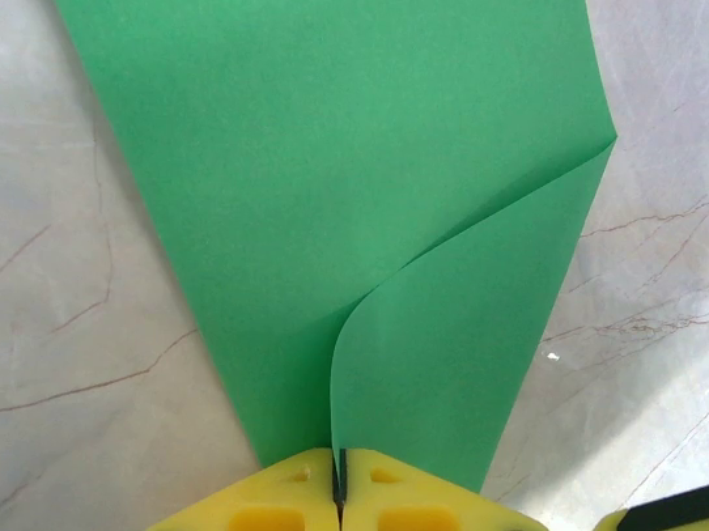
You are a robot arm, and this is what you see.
I need to know which is nearer the camera, the spot at (361, 178) or the spot at (492, 442).
A. the spot at (361, 178)
B. the spot at (492, 442)

A

Give me the depth of the spot at (24, 359).
A. 6.5 centimetres
B. 4.1 centimetres

A

does the camera sit more than 37 centimetres from the spot at (635, 491)
A. Yes
B. No

B

Guess how far the bright green sheet @ (357, 165) is from the lens.
A. 12.5 centimetres
B. 8.5 centimetres
C. 5.8 centimetres

B

How far does the camera sit from the spot at (43, 101)?
A. 6.2 centimetres
B. 2.9 centimetres
C. 13.3 centimetres
D. 28.6 centimetres

A

What distance is there between the bright green sheet @ (357, 165) and the spot at (43, 101)?
A. 4.5 centimetres
B. 7.9 centimetres
C. 13.9 centimetres

A

Please tell me the depth of the spot at (109, 126) as seen from the camera.
A. 6.6 centimetres
B. 3.5 centimetres
C. 1.8 centimetres
D. 12.6 centimetres

A

What's the depth of the spot at (311, 262) in this frame?
A. 14.9 centimetres
B. 26.7 centimetres
C. 4.7 centimetres
D. 8.4 centimetres

D

